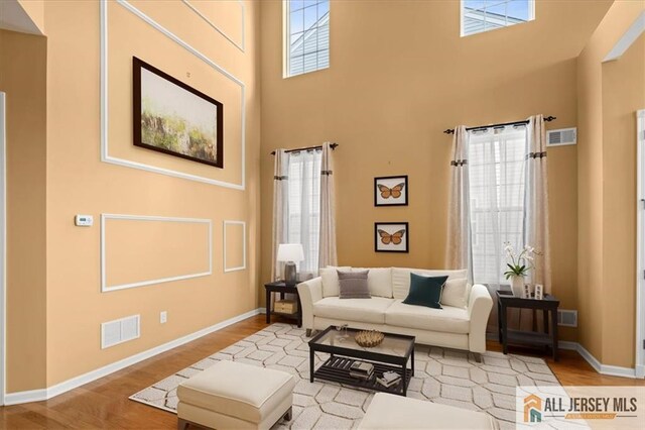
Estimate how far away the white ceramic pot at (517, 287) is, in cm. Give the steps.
Opposite edges: (517, 275), (517, 297)
True size: about 24.1 cm
Size in the image = 297 - 275 = 22 px
Focal length: about 330 px
Depth = focal length * true size / size in the image = 330 * 24.1 / 22 = 361.5 cm
